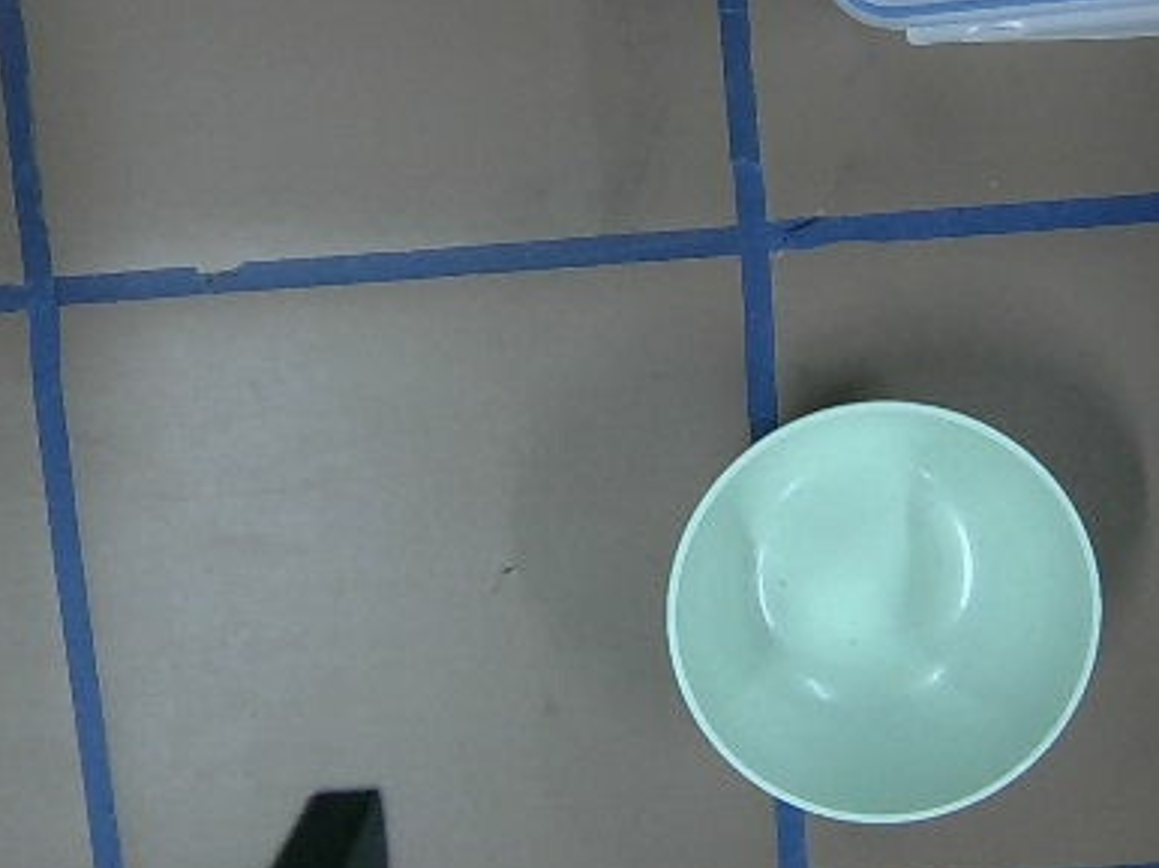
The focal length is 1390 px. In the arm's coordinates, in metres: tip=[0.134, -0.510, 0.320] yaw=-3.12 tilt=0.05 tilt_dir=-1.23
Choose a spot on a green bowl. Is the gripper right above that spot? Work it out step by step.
Green bowl: at (884, 593)
Where the gripper would land: (755, 450)
Offset right in the image ≈ 0.045 m
Offset up in the image ≈ -0.056 m
Image right, in the arm's axes = (cos(yaw), sin(yaw)) = (cos(-3.12), sin(-3.12)) = (-1.000, -0.022)
Image up, in the arm's axes = (-sin(yaw), cos(yaw)) = (0.022, -1.000)
Move = offset right × image right + offset up × image up = 0.045 × (-1.000, -0.022) + (-0.056) × (0.022, -1.000) = (-0.046, 0.055) m
New position = tip + move = (0.134, -0.510) + (-0.046, 0.055) = (0.088, -0.455) m
Distance to move = √((-0.046)² + 0.055²) = 0.072 m
Lined up (within 0.02 m)? 0.072 ≥ 0.02, so no
